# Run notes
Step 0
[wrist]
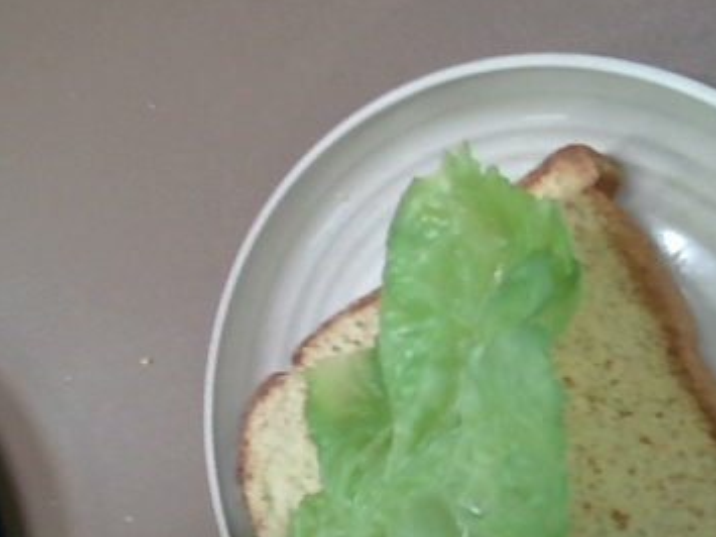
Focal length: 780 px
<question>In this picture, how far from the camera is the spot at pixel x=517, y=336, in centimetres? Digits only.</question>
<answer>12.8</answer>
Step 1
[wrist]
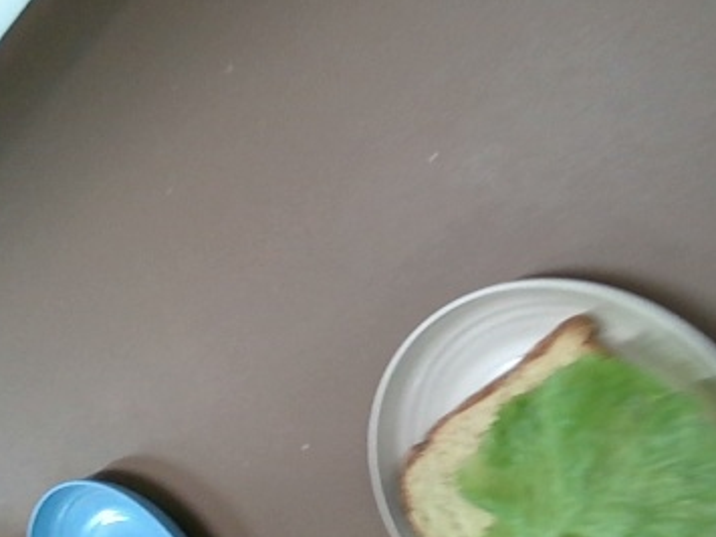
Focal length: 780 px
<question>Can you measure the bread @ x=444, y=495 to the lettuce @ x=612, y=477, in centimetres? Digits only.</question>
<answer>9.3</answer>
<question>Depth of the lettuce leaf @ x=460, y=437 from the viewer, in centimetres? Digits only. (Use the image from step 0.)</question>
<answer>12.5</answer>
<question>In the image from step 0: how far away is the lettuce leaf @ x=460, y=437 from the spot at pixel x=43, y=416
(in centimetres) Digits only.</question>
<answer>27.2</answer>
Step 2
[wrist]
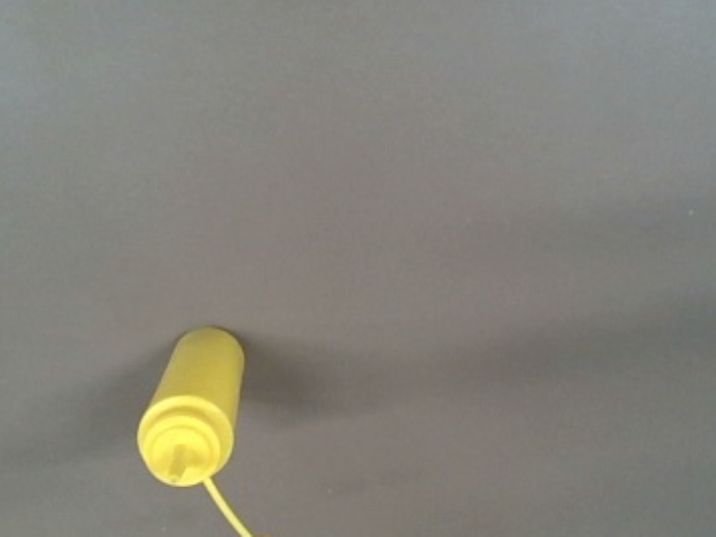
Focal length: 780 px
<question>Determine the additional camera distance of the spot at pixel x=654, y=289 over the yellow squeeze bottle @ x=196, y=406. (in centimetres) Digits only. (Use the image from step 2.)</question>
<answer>14.0</answer>
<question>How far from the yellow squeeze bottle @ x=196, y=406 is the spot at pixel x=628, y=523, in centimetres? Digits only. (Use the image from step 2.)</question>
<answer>35.8</answer>
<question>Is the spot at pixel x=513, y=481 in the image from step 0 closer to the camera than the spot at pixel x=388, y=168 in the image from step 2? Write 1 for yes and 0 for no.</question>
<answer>1</answer>
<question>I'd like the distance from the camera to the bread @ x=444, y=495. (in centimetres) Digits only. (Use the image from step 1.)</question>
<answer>38.9</answer>
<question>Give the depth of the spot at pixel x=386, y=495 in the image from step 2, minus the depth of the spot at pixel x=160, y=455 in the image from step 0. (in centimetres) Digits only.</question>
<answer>25.2</answer>
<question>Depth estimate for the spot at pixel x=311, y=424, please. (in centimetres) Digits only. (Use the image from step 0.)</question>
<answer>16.4</answer>
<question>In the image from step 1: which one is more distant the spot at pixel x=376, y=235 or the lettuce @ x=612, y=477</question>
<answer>spot at pixel x=376, y=235</answer>
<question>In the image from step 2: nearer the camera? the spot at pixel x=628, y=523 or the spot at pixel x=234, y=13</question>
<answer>spot at pixel x=234, y=13</answer>
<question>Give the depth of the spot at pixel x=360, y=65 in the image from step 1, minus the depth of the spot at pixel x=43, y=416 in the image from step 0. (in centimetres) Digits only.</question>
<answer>5.9</answer>
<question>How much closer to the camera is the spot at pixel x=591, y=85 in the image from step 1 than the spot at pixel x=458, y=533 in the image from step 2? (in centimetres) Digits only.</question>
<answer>21.8</answer>
